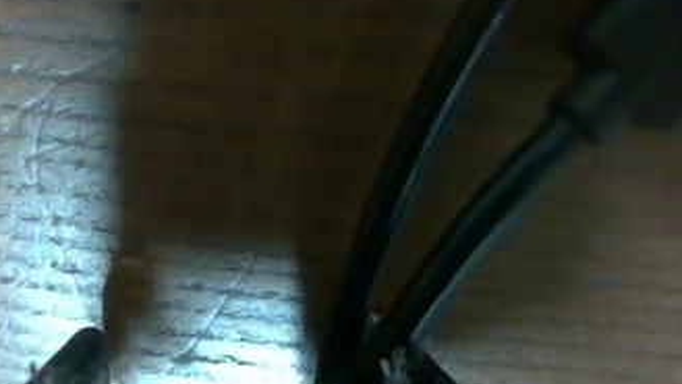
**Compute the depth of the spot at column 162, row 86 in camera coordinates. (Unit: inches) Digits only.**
3.4

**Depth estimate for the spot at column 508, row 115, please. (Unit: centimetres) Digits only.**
9.2

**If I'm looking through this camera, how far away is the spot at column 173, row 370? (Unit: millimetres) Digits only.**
103

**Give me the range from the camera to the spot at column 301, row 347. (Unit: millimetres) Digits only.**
103

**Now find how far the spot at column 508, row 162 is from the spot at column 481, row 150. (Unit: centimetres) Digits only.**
0.4

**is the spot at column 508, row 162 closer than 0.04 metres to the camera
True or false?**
False

